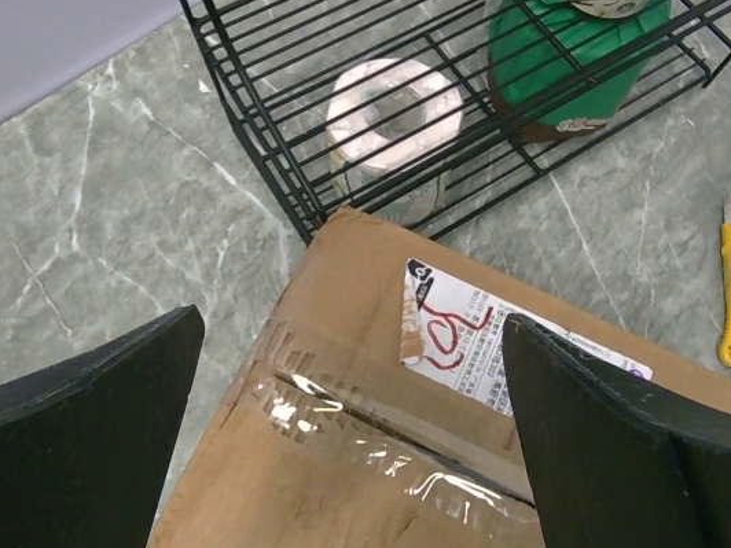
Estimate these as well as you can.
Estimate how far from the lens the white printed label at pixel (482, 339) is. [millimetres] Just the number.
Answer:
255
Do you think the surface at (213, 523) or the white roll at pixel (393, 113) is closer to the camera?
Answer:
surface at (213, 523)
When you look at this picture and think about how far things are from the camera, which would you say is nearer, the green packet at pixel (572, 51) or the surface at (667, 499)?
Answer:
surface at (667, 499)
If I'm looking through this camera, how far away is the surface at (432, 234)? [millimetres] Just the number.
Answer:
474
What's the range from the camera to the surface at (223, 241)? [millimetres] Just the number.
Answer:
473
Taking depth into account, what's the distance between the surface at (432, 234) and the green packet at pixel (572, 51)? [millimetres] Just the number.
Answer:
181
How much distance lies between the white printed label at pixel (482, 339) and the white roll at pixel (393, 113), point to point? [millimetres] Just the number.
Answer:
202
